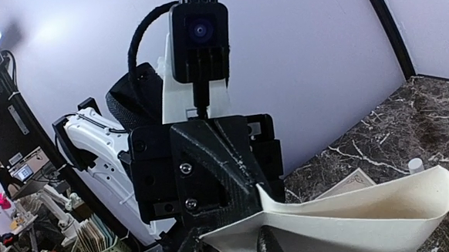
Question: The gripper needs to line up with the envelope; what side-to-side move does that take?
Answer: Right 4.4cm.

